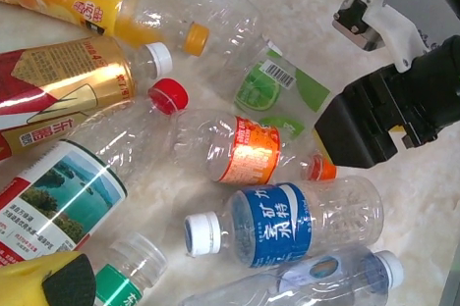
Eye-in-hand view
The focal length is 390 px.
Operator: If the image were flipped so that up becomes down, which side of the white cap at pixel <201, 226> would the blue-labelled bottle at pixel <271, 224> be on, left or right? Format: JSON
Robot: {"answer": "right"}
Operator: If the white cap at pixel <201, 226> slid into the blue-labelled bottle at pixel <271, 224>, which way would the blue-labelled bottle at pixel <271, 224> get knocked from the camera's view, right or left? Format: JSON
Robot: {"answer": "right"}
